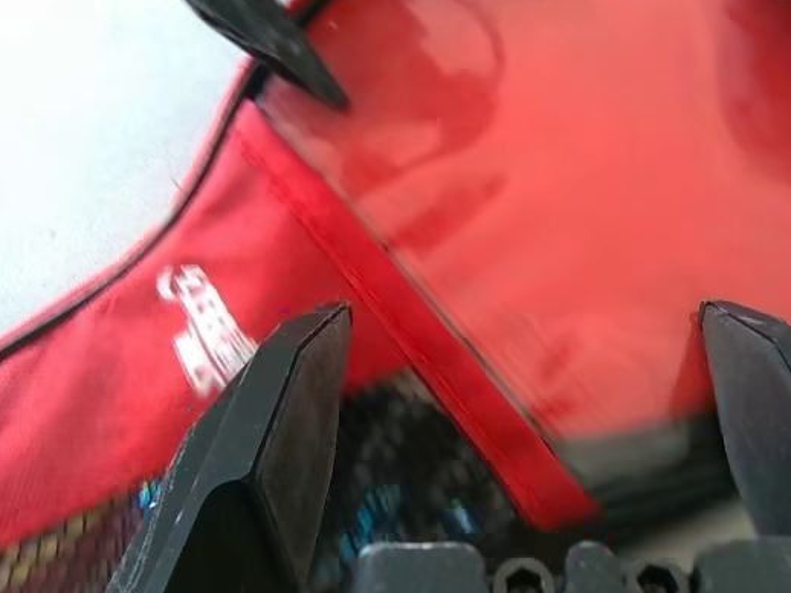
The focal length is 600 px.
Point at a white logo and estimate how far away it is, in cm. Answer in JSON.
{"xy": [213, 349], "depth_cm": 13.3}
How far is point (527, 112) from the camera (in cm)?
15.0
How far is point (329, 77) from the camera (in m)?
0.151
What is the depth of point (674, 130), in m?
0.142
